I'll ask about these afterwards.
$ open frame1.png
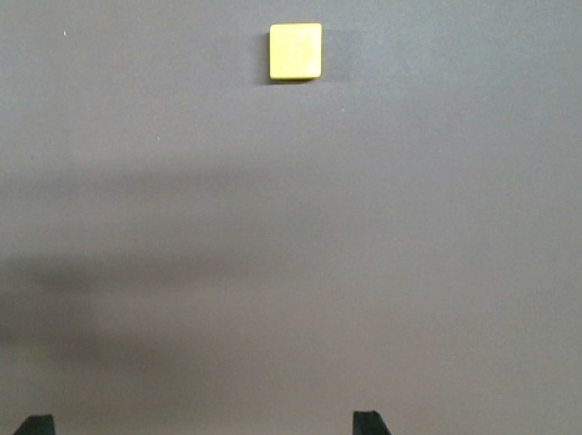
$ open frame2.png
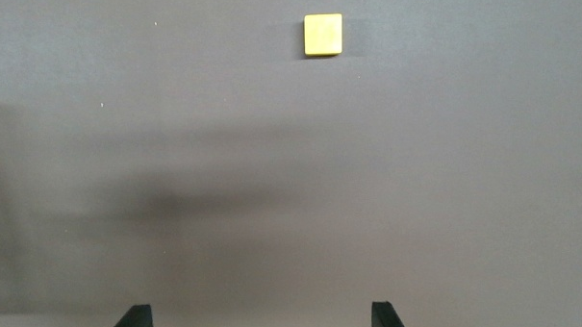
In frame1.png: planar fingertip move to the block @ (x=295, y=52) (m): right: 0.07, up: 0.20
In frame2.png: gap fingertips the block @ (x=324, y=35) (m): 0.42
